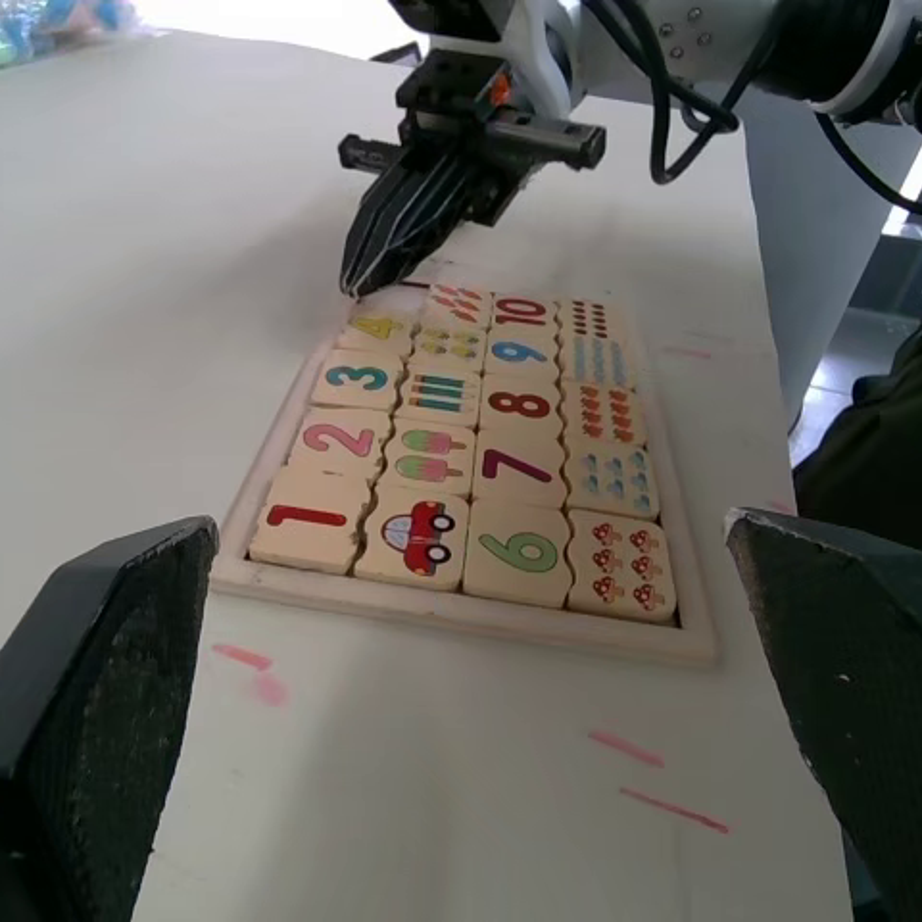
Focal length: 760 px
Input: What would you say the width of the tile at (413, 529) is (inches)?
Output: 1.1 in
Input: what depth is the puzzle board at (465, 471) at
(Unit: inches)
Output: 9.1 in
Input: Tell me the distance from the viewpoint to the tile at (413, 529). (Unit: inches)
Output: 8.2 in
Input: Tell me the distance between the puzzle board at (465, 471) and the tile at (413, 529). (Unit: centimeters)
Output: 3.2 cm
